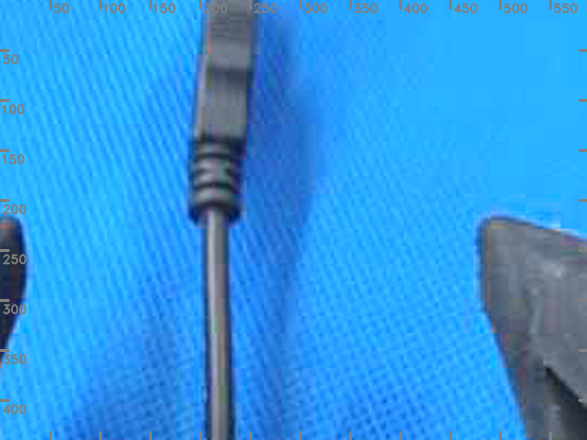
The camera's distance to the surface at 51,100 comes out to twenty centimetres.
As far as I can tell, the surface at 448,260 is nineteen centimetres from the camera.
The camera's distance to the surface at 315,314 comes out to nineteen centimetres.
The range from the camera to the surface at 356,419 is eighteen centimetres.
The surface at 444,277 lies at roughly nineteen centimetres from the camera.
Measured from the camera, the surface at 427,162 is twenty centimetres away.
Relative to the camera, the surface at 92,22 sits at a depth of twenty-one centimetres.
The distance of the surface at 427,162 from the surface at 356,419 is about four centimetres.
